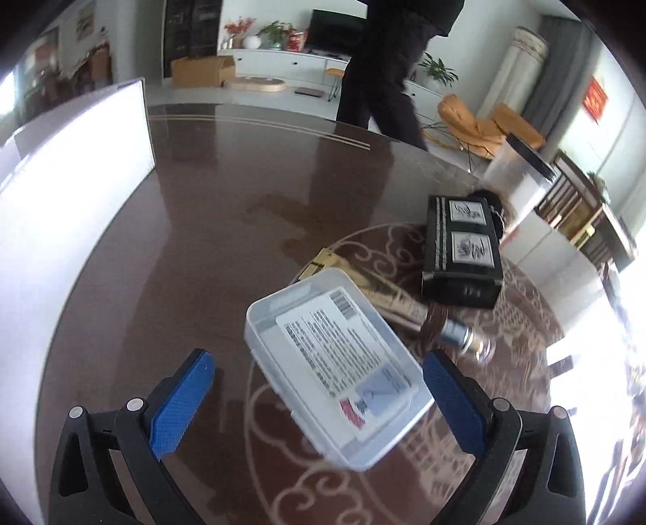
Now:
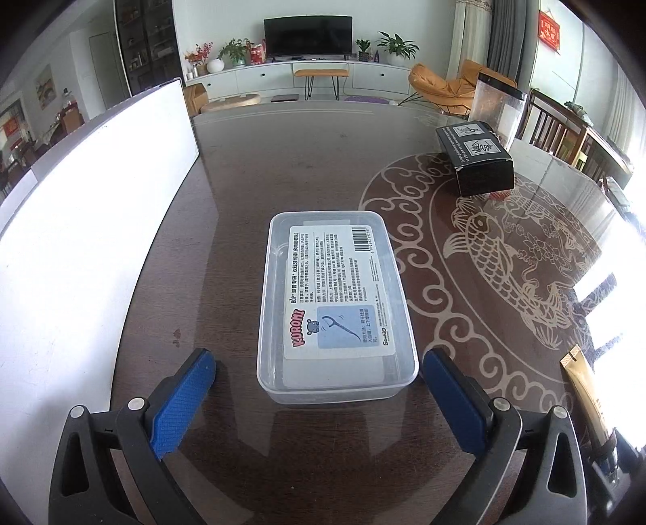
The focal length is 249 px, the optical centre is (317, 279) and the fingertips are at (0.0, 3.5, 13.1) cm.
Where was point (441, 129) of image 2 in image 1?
[435, 198]
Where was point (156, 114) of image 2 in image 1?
[117, 120]
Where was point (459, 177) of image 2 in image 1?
[424, 286]
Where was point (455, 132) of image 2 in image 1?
[449, 210]
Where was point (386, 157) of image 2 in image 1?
[360, 218]
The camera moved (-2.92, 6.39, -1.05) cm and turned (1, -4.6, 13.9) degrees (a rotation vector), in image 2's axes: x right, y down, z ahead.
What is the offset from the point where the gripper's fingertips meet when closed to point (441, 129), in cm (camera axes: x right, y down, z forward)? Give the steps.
Match in image 1: (435, 198)
Lens distortion: too large to triangulate
Depth ≈ 21.5 cm
Right of the camera ≈ 13.9 cm
Down from the camera ≈ -16.9 cm
From the fingertips = (right, down, depth) - fingertips = (13.9, -16.9, 21.5) - (0.0, 3.5, 13.1) = (13.9, -20.4, 8.4) cm
Would the fingertips close on that exact spot? no
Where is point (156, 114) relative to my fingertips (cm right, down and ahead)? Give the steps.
Match in image 1: (117, 120)
Lens distortion: too large to triangulate
Depth ≈ 14.3 cm
Right of the camera ≈ -13.7 cm
Down from the camera ≈ -14.1 cm
From the fingertips = (right, down, depth) - fingertips = (-13.7, -14.1, 14.3) - (0.0, 3.5, 13.1) = (-13.7, -17.6, 1.2) cm
Would the fingertips close on that exact spot? no
